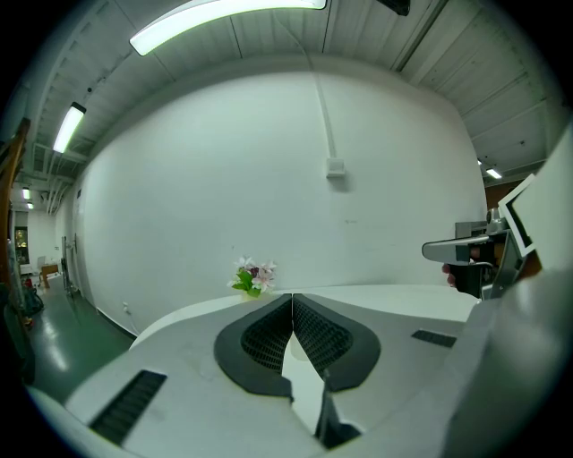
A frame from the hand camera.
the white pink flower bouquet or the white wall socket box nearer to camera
The white pink flower bouquet.
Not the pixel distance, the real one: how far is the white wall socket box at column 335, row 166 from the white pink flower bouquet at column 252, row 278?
About 57.5 cm.
